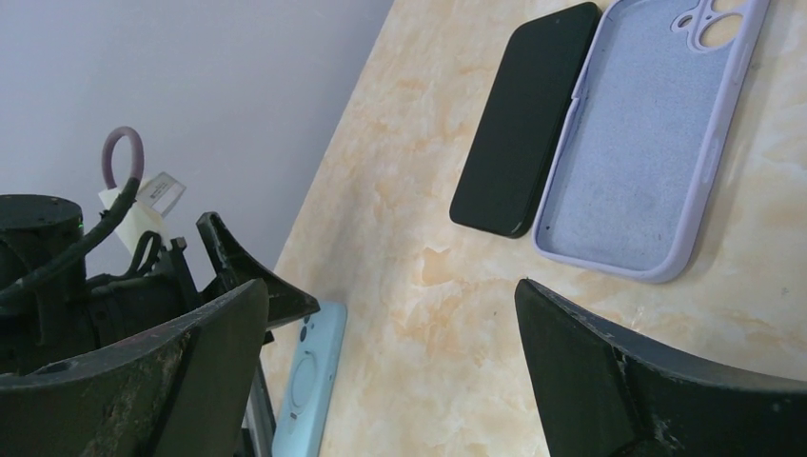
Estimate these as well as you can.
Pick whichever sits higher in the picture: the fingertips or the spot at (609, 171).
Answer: The spot at (609, 171).
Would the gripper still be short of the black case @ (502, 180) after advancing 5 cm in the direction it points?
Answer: Yes.
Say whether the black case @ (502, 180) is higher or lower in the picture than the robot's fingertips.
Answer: Higher.
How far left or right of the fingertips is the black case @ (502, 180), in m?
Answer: Right: 0.066 m.
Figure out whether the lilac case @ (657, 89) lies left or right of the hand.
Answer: Right.
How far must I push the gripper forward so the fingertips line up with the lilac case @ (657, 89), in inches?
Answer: 3.8 in.
